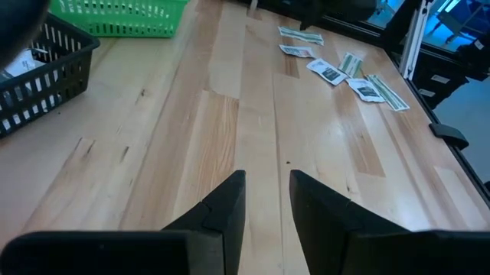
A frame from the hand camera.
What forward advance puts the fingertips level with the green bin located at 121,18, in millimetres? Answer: 221 millimetres.
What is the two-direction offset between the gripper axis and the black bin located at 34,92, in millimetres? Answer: Left by 167 millimetres and up by 27 millimetres.
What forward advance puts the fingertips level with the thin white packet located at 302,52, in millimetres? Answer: 354 millimetres.
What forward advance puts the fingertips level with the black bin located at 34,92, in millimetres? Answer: 85 millimetres.
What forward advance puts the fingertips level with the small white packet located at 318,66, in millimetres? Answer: 331 millimetres.
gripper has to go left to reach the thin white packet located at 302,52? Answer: No.
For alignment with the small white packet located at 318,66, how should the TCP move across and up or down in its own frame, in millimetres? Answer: Right by 108 millimetres and up by 31 millimetres.
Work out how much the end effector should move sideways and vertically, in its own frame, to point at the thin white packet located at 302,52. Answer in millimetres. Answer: Right by 84 millimetres and up by 52 millimetres.
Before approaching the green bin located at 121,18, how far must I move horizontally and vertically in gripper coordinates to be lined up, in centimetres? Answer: Left by 15.7 centimetres and up by 9.1 centimetres.
